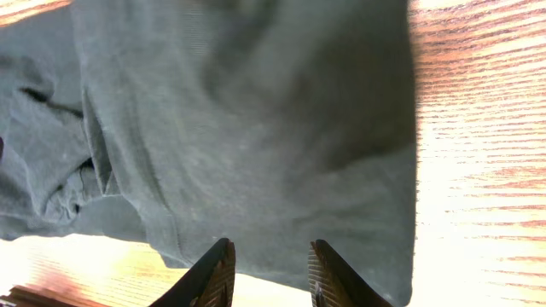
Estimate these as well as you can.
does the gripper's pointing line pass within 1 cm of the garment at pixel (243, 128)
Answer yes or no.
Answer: no
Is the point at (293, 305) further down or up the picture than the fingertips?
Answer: down
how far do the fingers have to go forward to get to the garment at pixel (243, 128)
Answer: about 7.3 cm
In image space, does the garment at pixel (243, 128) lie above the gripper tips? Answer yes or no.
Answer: yes
